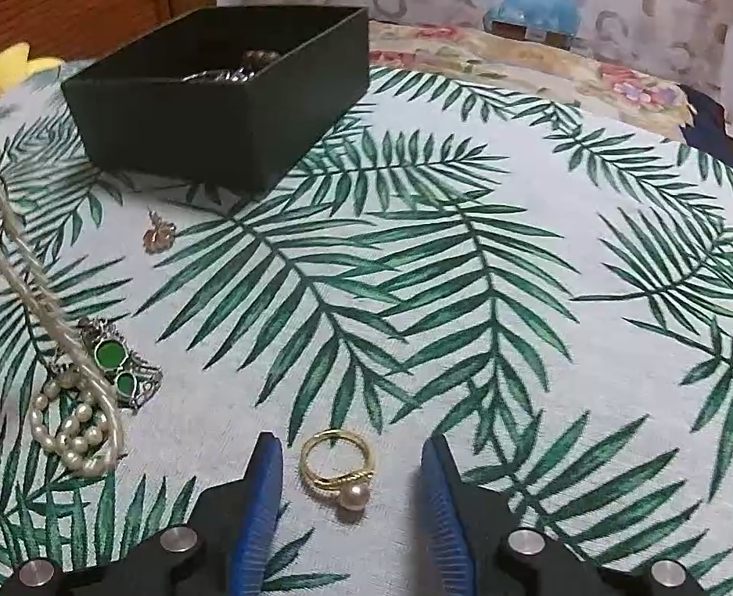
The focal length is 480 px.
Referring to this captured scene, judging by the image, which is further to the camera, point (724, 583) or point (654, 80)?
point (654, 80)

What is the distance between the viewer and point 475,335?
160mm

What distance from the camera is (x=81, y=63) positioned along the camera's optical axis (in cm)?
40.2

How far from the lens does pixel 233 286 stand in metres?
0.176

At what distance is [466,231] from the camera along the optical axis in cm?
19.5

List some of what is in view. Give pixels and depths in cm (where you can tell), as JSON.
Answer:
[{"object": "pearl necklace", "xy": [73, 421]}, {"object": "gold ring", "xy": [337, 468]}, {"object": "black box", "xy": [230, 92], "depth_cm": 17.5}]

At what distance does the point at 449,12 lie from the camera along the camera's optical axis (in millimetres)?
1794

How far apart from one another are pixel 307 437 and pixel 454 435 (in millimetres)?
43

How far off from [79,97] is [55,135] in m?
0.113

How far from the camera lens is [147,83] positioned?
0.185m

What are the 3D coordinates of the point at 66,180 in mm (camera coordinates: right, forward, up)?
(-175, 239, 72)

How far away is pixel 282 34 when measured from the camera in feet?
0.894

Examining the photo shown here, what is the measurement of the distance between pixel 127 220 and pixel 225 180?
0.051 metres

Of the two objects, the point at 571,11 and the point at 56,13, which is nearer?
the point at 56,13

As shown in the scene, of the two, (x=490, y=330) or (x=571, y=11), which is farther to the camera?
(x=571, y=11)

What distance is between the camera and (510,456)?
0.426ft

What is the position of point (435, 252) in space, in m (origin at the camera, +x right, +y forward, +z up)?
(0.027, 0.186, 0.018)

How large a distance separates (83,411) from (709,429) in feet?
0.696
